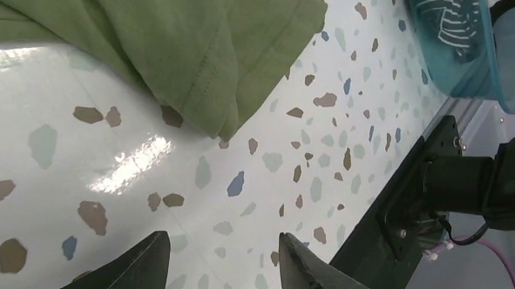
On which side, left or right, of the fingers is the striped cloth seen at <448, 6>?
right

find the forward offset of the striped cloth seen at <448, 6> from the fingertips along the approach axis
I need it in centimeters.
25.2

